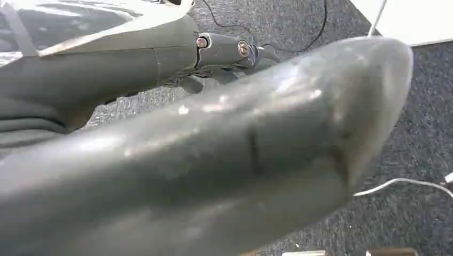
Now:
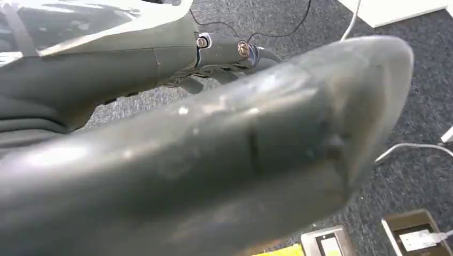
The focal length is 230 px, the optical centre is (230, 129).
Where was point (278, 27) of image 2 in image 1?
[295, 35]
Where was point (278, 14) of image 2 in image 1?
[297, 21]
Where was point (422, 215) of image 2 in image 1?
[410, 254]
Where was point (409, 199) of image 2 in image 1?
[399, 236]
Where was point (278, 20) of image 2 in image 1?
[296, 27]
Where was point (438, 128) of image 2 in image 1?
[443, 167]
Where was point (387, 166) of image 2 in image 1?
[382, 198]
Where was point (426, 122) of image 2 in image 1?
[432, 159]
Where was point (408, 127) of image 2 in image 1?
[412, 160]
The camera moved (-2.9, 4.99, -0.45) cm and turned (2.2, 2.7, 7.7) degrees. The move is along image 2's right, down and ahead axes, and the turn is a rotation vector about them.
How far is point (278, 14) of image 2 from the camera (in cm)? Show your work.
Same point in image 1: (297, 21)
Lens distortion: small
Corrected for the turn = (297, 21) rotated by (-2.2, -2.7, -7.7) degrees = (270, 26)
Disparity in y = 26 - 14 = 12 px
Pixels from centre = 26 - 129 = -103 px
Depth = (focal length * move down - pixels from centre * move ahead) / disparity = (230 * 4.99 - (-103) * (-0.45)) / 12 = (1147.7 - 46.35) / 12 = 1101.35 / 12 = 91.8 cm
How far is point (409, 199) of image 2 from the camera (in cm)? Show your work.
Same point in image 1: (399, 236)
Lens distortion: small
Corrected for the turn = (399, 236) rotated by (-2.2, -2.7, -7.7) degrees = (398, 220)
Disparity in y = 220 - 199 = 21 px
Pixels from centre = 220 - 129 = 91 px
Depth = (focal length * move down - pixels from centre * move ahead) / disparity = (230 * 4.99 - 91 * (-0.45)) / 21 = (1147.7 - (-40.95)) / 21 = 1188.65 / 21 = 56.6 cm
